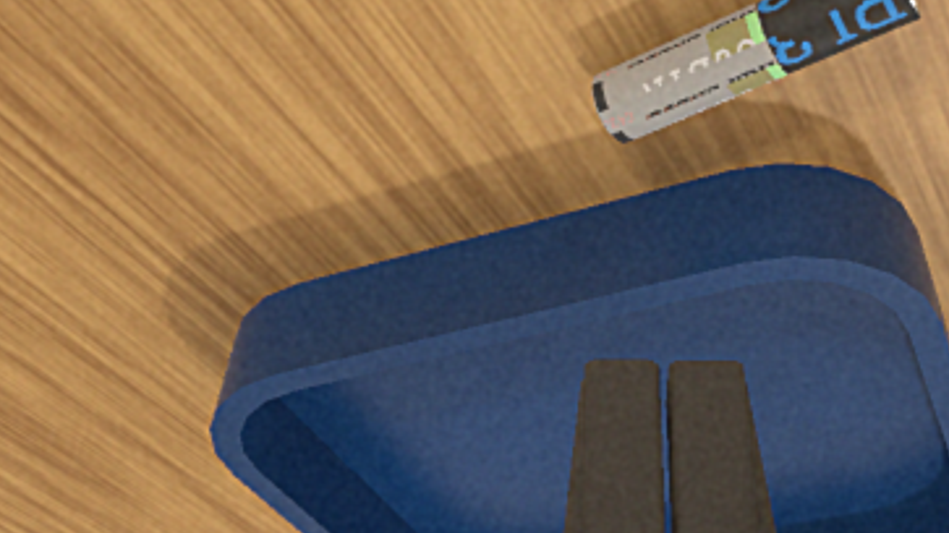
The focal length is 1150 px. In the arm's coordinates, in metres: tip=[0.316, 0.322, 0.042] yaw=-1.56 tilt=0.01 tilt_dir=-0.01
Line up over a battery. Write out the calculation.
Battery: pixel (756, 45)
Spot straight below the gripper: (651, 112)
Error right in the picture ~ 0.013 m
Error up in the picture ~ 0.011 m
Picture right, in the arm's axes = (cos(yaw), sin(yaw)) = (cos(-1.56), sin(-1.56)) = (0.011, -1.000)
Picture up, in the arm's axes = (-sin(yaw), cos(yaw)) = (1.000, 0.011)
Move = error right * picture right + error up * picture up = 0.013 * (0.011, -1.000) + 0.011 * (1.000, 0.011) = (0.011, -0.013) m
Goal = tip + move = (0.316, 0.322) + (0.011, -0.013) = (0.327, 0.309) m
Length of the move = sqrt(0.011**2 + (-0.013)**2) = 0.017 m
Lined up before moving (within 0.02 m)? 0.017 < 0.02, so yes
